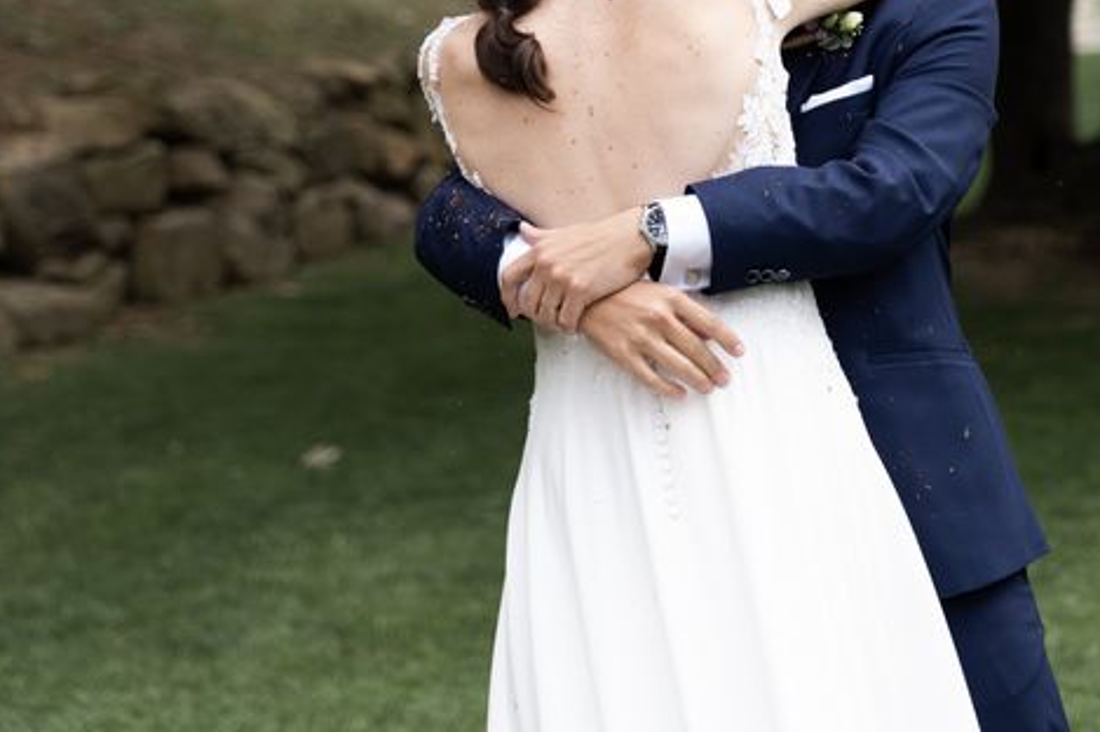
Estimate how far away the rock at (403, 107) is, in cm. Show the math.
Endpoints: (365, 105), (430, 114)
Physical span ≈ 35.3 cm
Span in pixels = √((430 - 365)² + (114 - 105)²) = 66 px
Focal length ≈ 2610 px
Depth = focal length · physical span / span in pixels = 2610 · 35.3 / 66 = 1396.0 cm
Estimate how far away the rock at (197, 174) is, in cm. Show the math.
Endpoints: (166, 171), (227, 171)
Physical span ≈ 27.9 cm
Span in pixels = 227 - 166 = 61 px
Depth = focal length · physical span / span in pixels = 2610 · 27.9 / 61 = 1193.8 cm
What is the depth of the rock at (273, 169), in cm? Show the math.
Endpoints: (238, 152), (303, 188)
Physical span ≈ 35.9 cm
Span in pixels = √((303 - 238)² + (188 - 152)²) = 74 px
Depth = focal length · physical span / span in pixels = 2610 · 35.9 / 74 = 1266.2 cm
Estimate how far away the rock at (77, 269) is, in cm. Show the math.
Endpoints: (37, 275), (110, 261)
Physical span ≈ 31.6 cm
Span in pixels = √((110 - 37)² + (275 - 261)²) = 74 px
Depth = focal length · physical span / span in pixels = 2610 · 31.6 / 74 = 1114.5 cm
